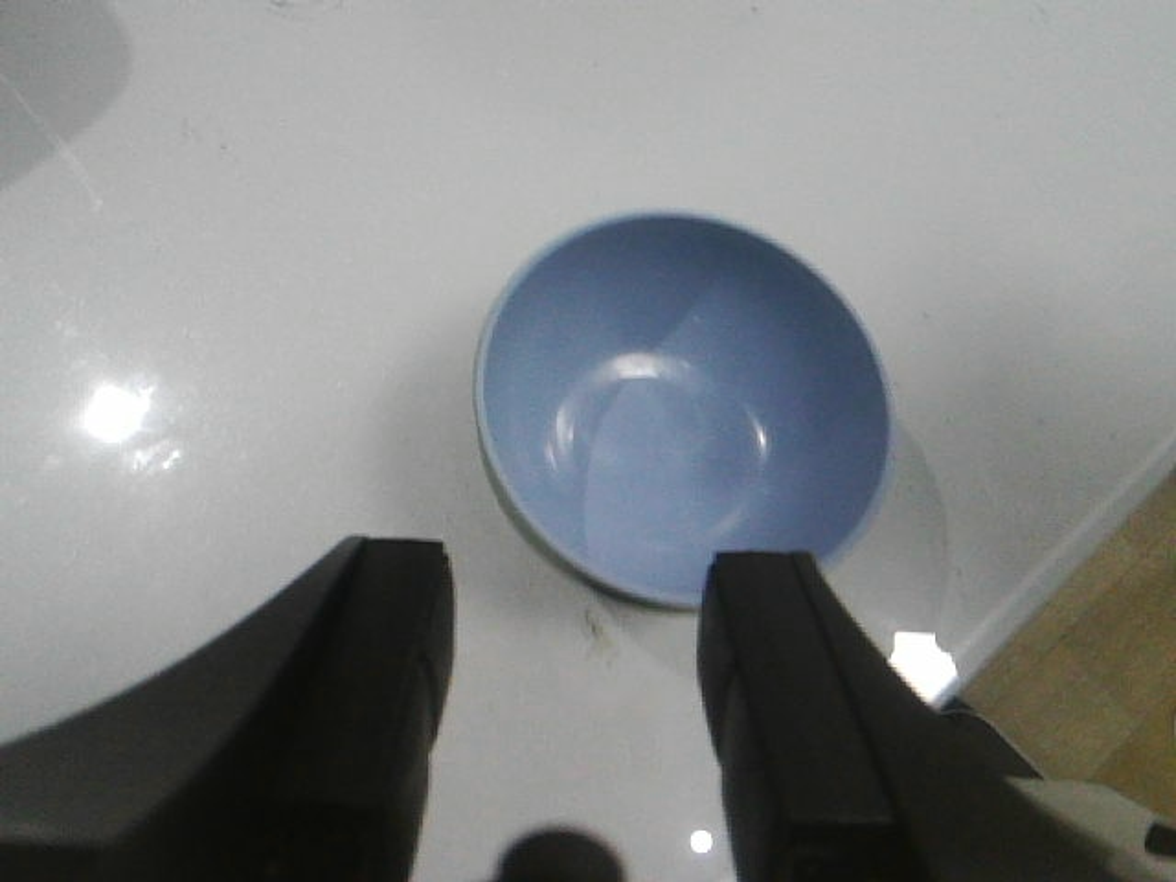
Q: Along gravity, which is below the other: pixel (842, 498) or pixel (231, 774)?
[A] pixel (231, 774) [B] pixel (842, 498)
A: B
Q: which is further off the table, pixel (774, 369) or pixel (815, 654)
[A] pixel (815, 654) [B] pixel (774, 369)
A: A
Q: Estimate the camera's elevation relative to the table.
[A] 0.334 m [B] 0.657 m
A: A
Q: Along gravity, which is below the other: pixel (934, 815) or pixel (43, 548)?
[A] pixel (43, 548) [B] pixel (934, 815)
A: A
